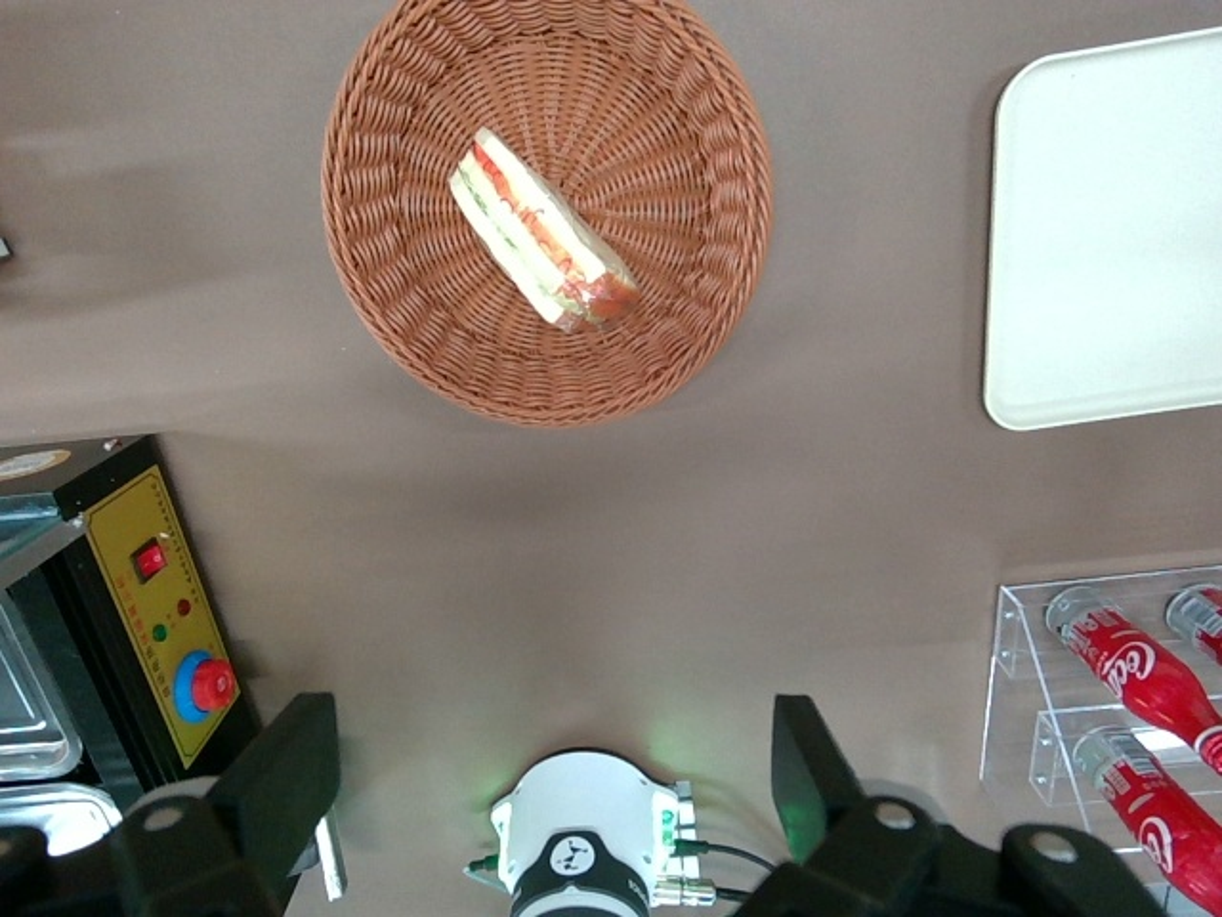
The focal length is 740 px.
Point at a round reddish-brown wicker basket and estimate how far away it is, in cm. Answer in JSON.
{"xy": [413, 316], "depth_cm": 53.2}
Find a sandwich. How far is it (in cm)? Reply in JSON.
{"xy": [543, 235], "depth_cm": 44.2}
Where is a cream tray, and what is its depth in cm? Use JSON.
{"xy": [1119, 228], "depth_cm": 53.4}
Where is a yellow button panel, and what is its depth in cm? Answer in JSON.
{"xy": [163, 612], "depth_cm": 58.4}
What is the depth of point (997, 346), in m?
0.568
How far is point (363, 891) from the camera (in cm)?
81.0
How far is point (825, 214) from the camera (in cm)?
53.2
